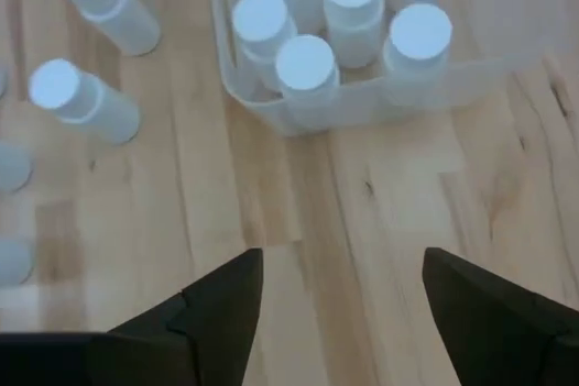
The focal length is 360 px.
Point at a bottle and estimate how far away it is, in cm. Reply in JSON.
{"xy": [68, 91], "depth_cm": 23.5}
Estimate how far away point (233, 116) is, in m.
0.294
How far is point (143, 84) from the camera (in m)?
0.308
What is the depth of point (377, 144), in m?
0.277
